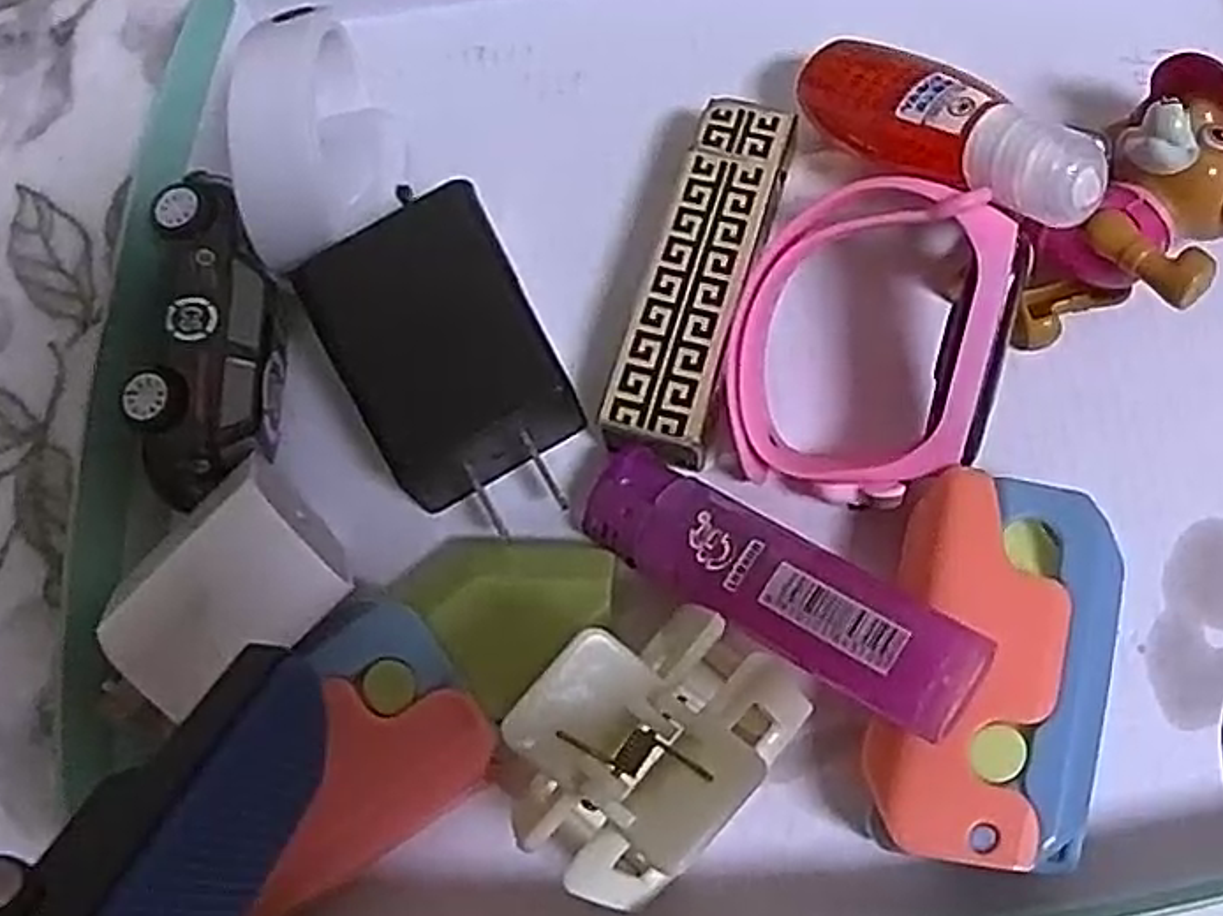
Operator: Dragging a cursor across the photo from the right edge to the left edge, which would it pass first, the toy dog or the black toy car?
Robot: the toy dog
Operator: If a visual-servo error is the cream hair clip's pixel position minus the black toy car's, does the x part of that error point left or right?
Robot: right
Operator: With y measured upward from the image's bottom edge, which of the purple tube or the toy dog comes first when sorting by y ascending?
Robot: the purple tube
Operator: Spin the picture a full turn in its own plane. Which side of the gold patterned bar is the red bottle located at (x=924, y=111) on then, right or left?
Robot: right
